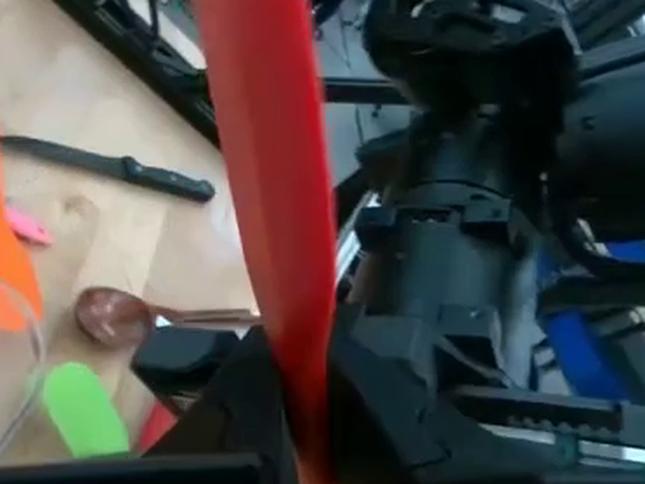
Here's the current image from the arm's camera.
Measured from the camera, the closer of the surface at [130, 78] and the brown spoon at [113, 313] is the brown spoon at [113, 313].
